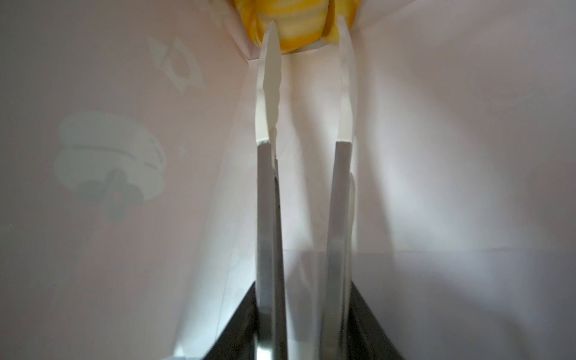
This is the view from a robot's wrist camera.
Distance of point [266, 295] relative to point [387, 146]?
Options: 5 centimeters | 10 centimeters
10 centimeters
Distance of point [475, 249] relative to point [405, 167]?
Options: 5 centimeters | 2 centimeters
5 centimeters
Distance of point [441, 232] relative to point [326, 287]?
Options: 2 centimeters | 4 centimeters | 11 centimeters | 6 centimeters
6 centimeters
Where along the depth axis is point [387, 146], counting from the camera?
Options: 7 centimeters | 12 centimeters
12 centimeters
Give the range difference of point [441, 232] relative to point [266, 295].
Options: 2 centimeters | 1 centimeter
2 centimeters
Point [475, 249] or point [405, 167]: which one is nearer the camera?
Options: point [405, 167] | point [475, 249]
point [475, 249]
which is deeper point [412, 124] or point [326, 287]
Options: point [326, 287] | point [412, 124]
point [412, 124]
